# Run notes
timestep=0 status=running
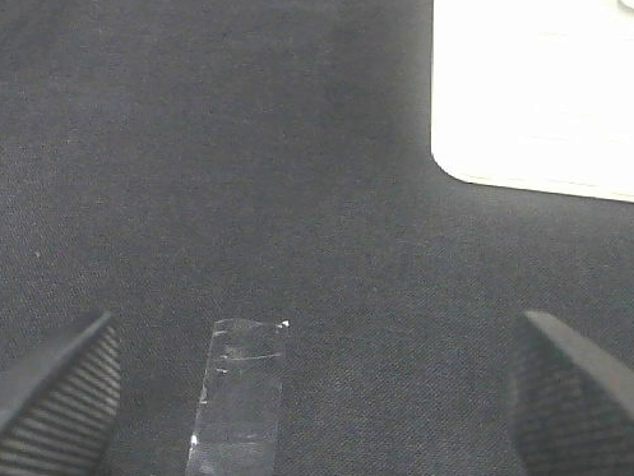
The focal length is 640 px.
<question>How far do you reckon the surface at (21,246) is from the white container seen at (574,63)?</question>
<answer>Roughly 354 mm.</answer>
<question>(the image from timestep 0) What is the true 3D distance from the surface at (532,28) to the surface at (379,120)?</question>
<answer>Roughly 172 mm.</answer>
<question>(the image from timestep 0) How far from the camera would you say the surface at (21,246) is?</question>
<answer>Roughly 414 mm.</answer>
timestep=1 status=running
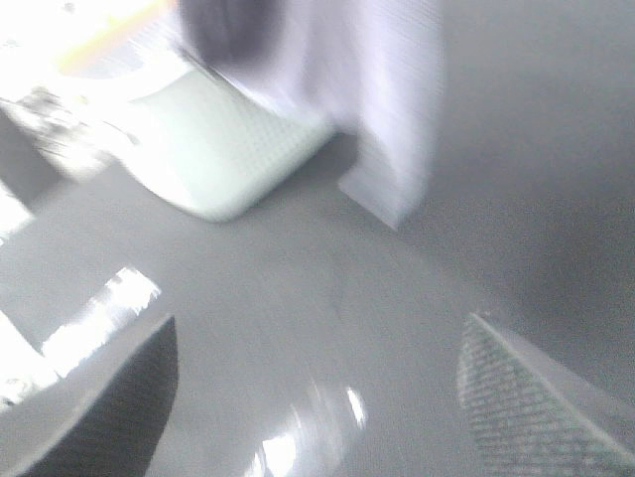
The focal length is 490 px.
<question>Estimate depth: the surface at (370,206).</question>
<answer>Roughly 576 mm.</answer>
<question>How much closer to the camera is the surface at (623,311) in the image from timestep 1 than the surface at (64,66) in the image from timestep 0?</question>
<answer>120 mm.</answer>
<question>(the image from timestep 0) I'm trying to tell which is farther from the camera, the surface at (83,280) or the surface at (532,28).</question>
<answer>The surface at (83,280).</answer>
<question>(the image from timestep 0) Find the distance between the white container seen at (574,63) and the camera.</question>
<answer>Roughly 349 mm.</answer>
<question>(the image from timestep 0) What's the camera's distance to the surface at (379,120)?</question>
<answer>Roughly 493 mm.</answer>
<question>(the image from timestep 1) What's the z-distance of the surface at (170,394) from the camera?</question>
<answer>Roughly 116 mm.</answer>
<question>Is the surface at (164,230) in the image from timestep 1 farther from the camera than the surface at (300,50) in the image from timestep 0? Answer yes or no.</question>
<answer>Yes.</answer>
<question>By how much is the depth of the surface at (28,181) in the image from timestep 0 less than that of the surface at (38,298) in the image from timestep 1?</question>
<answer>196 mm.</answer>
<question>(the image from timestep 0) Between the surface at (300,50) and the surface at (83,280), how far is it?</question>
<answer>Roughly 267 mm.</answer>
